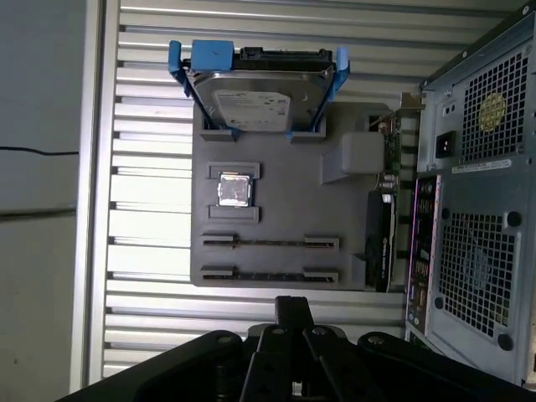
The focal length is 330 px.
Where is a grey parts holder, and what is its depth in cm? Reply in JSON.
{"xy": [298, 239], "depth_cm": 36.2}
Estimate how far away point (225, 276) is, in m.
0.345
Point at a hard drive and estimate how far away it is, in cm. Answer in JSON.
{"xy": [252, 88], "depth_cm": 23.4}
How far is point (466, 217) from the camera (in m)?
0.270
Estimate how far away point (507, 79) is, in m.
0.250
